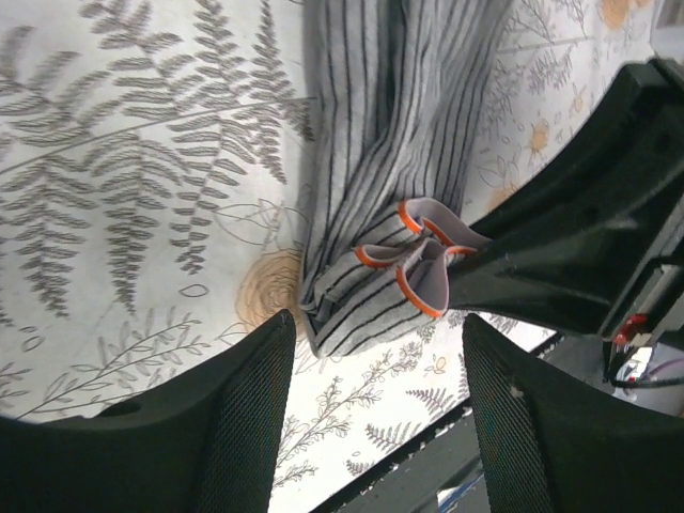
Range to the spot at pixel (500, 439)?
9.8 cm
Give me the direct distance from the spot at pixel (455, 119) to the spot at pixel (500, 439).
14.4 cm
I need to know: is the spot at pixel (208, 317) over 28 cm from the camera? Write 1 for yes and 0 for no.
0
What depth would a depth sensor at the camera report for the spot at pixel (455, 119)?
19.9 cm
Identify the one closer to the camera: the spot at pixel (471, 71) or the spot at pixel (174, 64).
the spot at pixel (174, 64)
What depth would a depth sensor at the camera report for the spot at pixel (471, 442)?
29.7 cm
